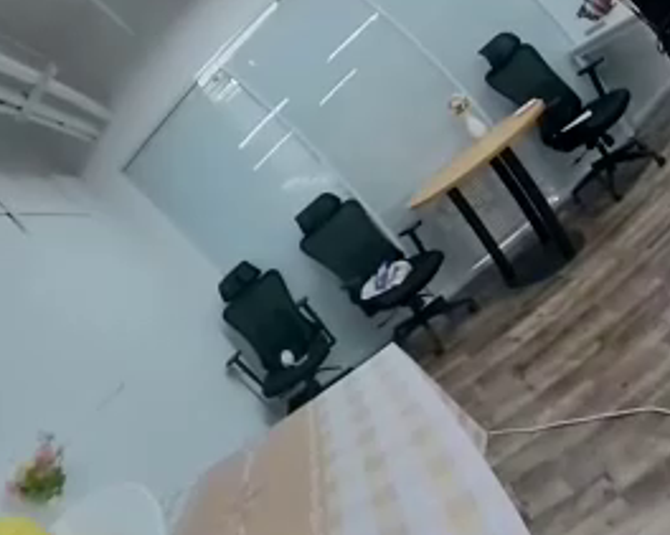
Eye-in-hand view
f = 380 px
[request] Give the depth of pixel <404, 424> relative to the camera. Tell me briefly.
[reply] The depth is 54.4 centimeters.
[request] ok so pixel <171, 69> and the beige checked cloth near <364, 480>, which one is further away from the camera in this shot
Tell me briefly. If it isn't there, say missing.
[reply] Pixel <171, 69>, by depth.
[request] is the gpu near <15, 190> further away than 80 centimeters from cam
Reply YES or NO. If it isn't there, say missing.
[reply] missing
